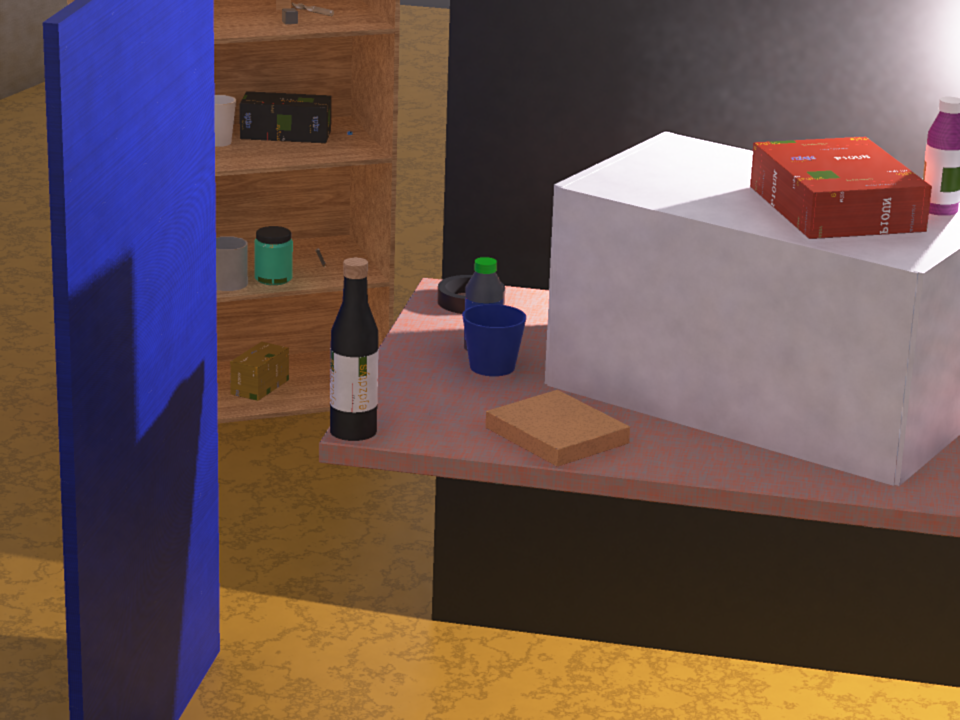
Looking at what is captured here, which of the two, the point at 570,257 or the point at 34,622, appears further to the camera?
the point at 34,622

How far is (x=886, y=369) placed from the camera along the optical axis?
2.89m

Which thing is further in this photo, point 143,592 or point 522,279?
point 522,279

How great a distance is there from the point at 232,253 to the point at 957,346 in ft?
6.40

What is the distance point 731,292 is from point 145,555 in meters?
0.98

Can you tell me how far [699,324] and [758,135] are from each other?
0.63 m

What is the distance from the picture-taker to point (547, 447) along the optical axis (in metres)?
2.96

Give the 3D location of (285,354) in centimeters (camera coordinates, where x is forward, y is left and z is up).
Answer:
(484.9, 39.8, 1.1)

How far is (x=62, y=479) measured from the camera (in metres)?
3.08

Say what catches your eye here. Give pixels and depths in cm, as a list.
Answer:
- bottle (944, 158): 299.6 cm

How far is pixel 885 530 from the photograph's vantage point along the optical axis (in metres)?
3.77

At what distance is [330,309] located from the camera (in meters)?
5.00

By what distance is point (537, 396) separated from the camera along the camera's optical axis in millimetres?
3094

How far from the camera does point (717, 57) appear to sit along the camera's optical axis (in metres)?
3.54

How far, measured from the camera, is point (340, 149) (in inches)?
182.92

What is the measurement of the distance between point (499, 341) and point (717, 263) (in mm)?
352

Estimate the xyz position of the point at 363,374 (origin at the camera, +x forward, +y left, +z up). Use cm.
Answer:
(297.3, 14.6, -1.8)

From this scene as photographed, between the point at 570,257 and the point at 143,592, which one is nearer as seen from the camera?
the point at 570,257
